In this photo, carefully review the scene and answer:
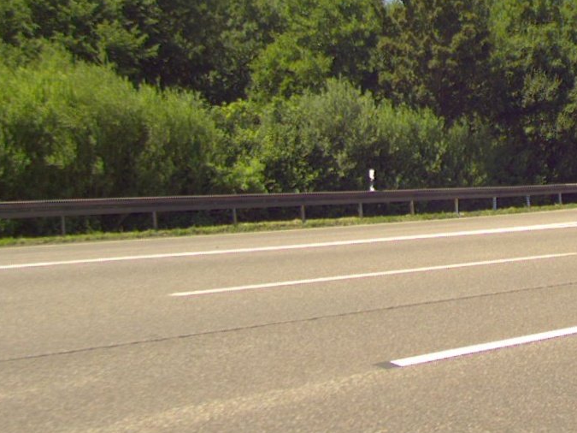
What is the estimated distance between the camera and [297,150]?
28916 mm

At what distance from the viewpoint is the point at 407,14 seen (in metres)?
33.2

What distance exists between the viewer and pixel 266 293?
9.07m

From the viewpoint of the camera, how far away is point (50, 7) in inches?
1523

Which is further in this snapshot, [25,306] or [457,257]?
[457,257]

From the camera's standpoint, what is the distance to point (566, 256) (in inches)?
459

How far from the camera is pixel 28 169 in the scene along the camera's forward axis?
78.1 feet

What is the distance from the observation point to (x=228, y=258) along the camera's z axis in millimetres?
12363

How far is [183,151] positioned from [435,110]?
12.1 meters

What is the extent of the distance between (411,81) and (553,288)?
25.4 meters

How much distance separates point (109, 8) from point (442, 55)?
15.8m

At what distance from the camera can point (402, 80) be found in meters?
32.5

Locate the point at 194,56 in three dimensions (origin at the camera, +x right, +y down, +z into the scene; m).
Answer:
(-4.51, -7.63, 43.28)

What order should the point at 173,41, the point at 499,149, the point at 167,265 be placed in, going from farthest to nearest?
1. the point at 173,41
2. the point at 499,149
3. the point at 167,265

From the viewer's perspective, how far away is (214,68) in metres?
44.9

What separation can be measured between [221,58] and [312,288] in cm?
3645

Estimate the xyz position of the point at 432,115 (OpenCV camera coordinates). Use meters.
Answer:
(5.55, -3.71, 32.19)

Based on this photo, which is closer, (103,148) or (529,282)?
(529,282)

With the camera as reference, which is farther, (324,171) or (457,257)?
(324,171)

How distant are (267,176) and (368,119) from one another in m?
4.47

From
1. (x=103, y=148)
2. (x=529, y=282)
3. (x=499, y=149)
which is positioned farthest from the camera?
(x=499, y=149)

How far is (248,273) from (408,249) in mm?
3194

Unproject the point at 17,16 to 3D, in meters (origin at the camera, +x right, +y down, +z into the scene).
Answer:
(-11.34, -8.28, 38.63)
